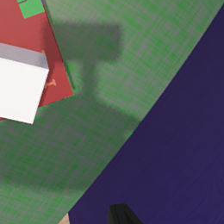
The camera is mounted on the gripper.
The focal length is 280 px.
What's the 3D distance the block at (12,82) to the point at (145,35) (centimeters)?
about 14.4 centimeters
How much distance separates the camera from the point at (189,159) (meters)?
about 0.559 meters
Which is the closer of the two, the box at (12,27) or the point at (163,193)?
the box at (12,27)
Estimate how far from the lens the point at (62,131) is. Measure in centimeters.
about 28.7 centimeters
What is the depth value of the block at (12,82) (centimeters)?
about 17.1 centimeters
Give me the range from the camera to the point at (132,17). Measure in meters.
about 0.253 meters
